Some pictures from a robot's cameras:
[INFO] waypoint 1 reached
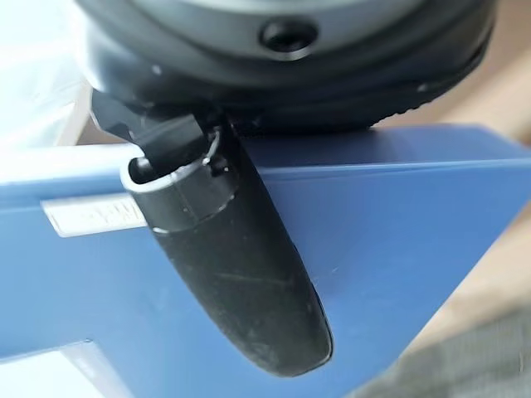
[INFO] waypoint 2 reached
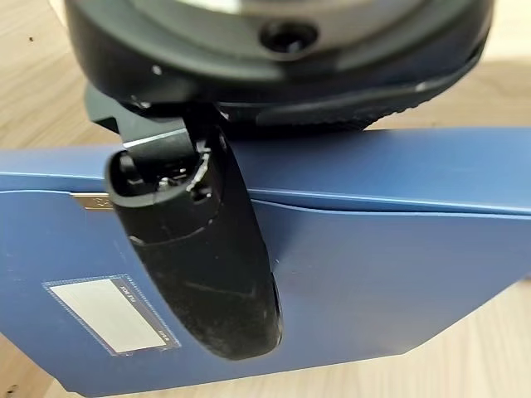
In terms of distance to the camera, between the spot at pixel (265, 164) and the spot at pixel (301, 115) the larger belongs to the spot at pixel (265, 164).
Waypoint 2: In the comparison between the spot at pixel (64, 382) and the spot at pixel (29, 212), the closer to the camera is the spot at pixel (29, 212).
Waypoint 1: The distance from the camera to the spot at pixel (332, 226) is 9.6 centimetres.
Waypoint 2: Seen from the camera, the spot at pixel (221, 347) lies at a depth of 9.1 centimetres.
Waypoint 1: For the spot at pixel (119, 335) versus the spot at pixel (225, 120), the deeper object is the spot at pixel (119, 335).
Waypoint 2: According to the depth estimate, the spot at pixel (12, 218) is 9.9 centimetres from the camera.
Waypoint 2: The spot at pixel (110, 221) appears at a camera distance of 10.0 centimetres.
